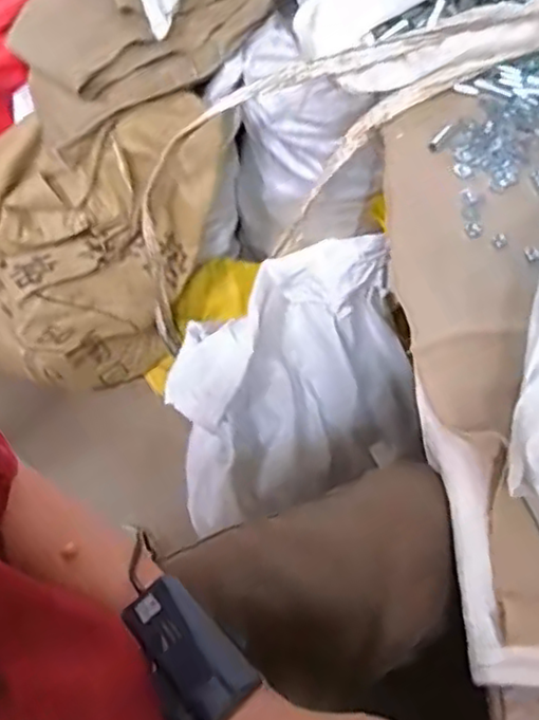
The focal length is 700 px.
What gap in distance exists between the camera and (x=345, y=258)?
2.497 ft

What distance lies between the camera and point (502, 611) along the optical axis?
1.445ft

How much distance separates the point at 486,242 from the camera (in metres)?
0.640

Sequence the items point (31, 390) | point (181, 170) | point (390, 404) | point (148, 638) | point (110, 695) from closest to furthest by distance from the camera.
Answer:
point (110, 695) < point (148, 638) < point (390, 404) < point (181, 170) < point (31, 390)

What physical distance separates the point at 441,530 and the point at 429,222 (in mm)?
295

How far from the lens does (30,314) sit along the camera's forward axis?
1.014 m

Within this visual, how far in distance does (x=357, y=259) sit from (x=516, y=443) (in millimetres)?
346

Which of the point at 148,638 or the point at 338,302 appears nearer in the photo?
the point at 148,638

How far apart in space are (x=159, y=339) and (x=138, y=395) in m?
0.109

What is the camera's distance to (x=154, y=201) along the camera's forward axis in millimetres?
958

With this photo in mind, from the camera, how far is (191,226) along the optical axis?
38.60 inches

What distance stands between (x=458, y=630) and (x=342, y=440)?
41.0 cm

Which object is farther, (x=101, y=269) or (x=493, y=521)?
(x=101, y=269)

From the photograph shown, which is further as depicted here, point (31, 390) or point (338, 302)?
point (31, 390)

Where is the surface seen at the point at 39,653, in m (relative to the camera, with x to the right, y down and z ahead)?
(-0.084, 0.108, 0.251)

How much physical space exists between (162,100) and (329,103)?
0.723ft

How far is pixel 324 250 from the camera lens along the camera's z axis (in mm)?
766

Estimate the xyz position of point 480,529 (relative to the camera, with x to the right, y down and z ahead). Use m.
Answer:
(0.147, 0.119, 0.478)

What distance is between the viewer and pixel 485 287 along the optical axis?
60.1cm

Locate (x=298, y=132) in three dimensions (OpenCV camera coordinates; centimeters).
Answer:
(4.1, -31.1, 98.3)

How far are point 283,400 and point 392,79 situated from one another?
14.44 inches

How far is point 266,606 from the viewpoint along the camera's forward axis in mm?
495

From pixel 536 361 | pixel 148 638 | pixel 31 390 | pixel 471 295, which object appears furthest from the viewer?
pixel 31 390
